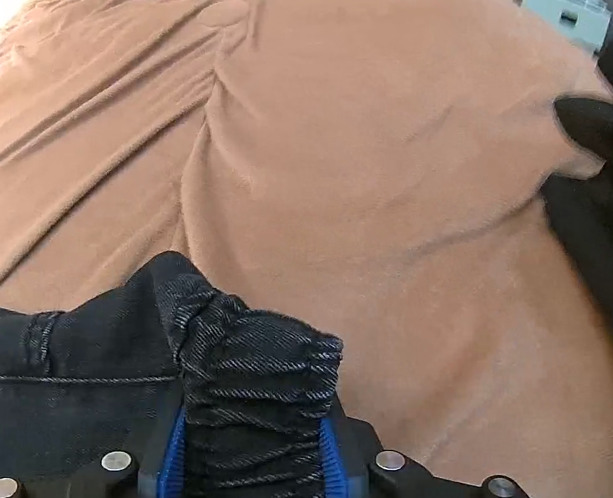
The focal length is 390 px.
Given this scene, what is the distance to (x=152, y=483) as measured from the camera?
0.065m

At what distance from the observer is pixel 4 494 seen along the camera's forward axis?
5.1 centimetres

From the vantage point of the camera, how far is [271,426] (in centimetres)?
9.4

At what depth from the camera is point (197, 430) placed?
9.3 centimetres

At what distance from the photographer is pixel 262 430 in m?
0.095

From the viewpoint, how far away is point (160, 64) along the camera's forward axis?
315 millimetres
